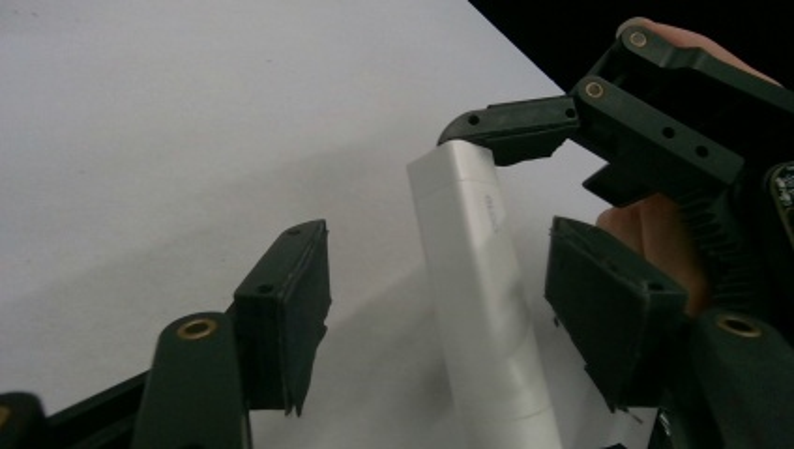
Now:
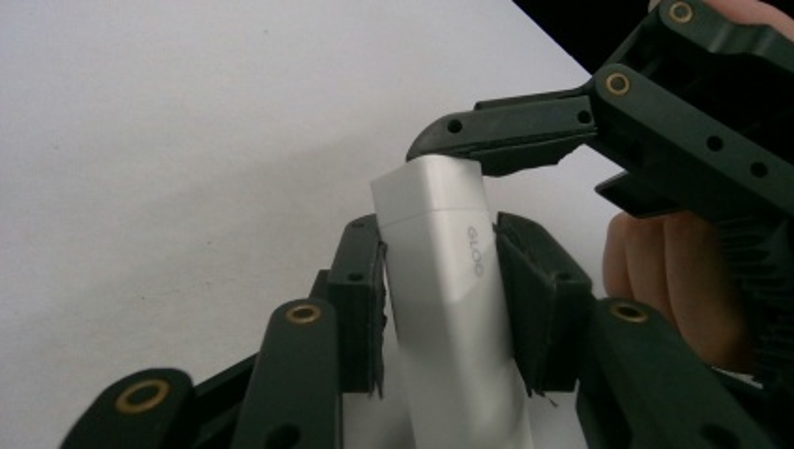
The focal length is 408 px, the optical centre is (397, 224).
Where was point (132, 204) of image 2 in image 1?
[154, 224]
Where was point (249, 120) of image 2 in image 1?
[258, 144]
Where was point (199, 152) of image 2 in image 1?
[213, 175]
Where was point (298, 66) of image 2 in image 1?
[301, 93]
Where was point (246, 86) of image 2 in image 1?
[254, 113]
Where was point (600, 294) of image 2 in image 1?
hidden
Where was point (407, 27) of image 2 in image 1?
[400, 54]
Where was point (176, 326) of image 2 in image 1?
hidden
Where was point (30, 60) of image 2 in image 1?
[59, 91]
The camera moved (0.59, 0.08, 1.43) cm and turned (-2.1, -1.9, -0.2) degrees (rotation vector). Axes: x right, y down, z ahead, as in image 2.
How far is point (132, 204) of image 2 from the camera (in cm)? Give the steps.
Match in image 1: (154, 224)
Lens distortion: small
With the camera's turn undone = (154, 224) rotated by (2.1, 1.9, 0.2) degrees = (172, 208)
Parallax in x = 172 - 132 = 40 px
Pixels from centre = 172 - 397 = -225 px
Depth = (focal length × move right - pixels from centre × move ahead) / parallax = (408 × 0.59 - (-225) × 1.43) / 40 = (240.72 - (-321.75)) / 40 = 562.47 / 40 = 14.1 cm
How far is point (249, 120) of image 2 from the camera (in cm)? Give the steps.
Match in image 1: (258, 144)
Lens distortion: small
With the camera's turn undone = (258, 144) rotated by (2.1, 1.9, 0.2) degrees = (272, 129)
Parallax in x = 272 - 249 = 23 px
Pixels from centre = 272 - 397 = -125 px
Depth = (focal length × move right - pixels from centre × move ahead) / parallax = (408 × 0.59 - (-125) × 1.43) / 23 = (240.72 - (-178.75)) / 23 = 419.47 / 23 = 18.2 cm
